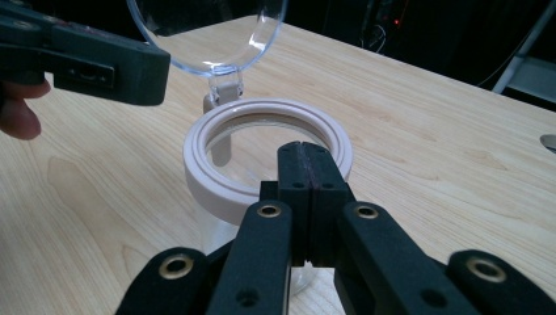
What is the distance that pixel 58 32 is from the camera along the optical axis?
9.9 centimetres

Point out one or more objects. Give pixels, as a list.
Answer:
- pale ring [266, 150]

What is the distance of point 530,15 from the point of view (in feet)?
3.88

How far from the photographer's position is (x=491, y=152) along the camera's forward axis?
29.0 centimetres

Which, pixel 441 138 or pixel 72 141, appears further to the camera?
pixel 441 138

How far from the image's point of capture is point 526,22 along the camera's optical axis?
47.37 inches

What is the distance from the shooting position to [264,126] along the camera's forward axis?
16.8 cm

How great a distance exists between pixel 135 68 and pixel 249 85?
0.27 meters

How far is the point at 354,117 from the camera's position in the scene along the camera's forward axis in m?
0.33

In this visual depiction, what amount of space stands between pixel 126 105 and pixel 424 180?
1.038ft

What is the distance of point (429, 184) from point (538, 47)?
4.655 ft

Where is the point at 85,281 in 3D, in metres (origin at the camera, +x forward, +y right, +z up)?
(0.171, -0.116, -0.075)

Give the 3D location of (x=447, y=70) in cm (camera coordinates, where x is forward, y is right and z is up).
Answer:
(136.3, 82.0, 41.9)

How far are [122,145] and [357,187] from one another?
0.22 meters

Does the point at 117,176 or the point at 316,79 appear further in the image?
the point at 316,79

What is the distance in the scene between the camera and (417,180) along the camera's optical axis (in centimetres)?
25.4

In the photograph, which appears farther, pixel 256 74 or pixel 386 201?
pixel 256 74

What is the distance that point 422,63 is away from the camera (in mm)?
1418
